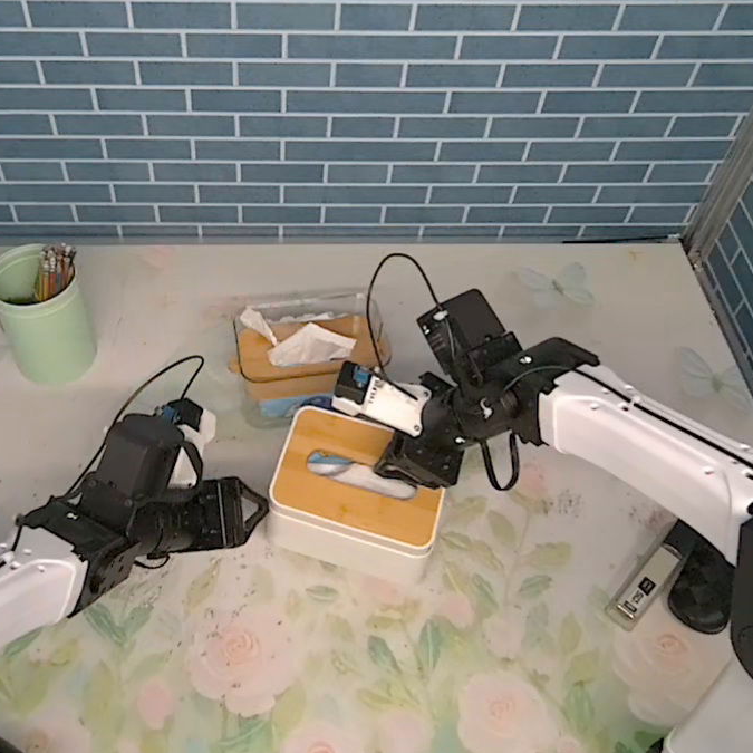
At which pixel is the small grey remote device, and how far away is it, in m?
(634, 600), 0.860 m
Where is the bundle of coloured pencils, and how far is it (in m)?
(56, 264), 0.960 m
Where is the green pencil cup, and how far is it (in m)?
(51, 338), 0.983 m
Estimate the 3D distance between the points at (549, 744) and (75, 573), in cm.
51.3
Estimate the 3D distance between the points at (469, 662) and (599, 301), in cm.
56.1
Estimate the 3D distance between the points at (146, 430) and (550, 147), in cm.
73.5
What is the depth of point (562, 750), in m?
0.80
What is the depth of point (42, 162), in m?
1.16
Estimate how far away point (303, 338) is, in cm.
97.1
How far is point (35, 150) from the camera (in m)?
1.14
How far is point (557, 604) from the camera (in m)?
0.89
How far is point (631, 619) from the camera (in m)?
0.86
